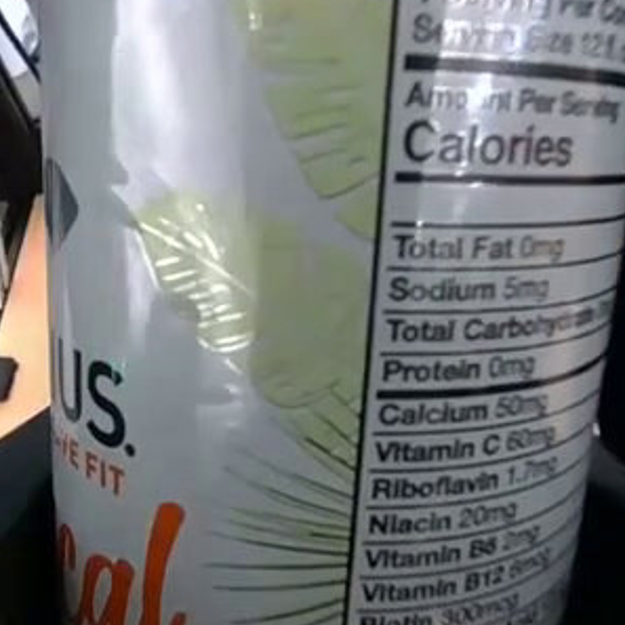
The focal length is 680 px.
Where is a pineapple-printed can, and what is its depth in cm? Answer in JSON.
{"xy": [348, 72], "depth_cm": 5.0}
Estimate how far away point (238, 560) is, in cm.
5.8
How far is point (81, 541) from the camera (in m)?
0.065
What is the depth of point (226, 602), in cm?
5.9
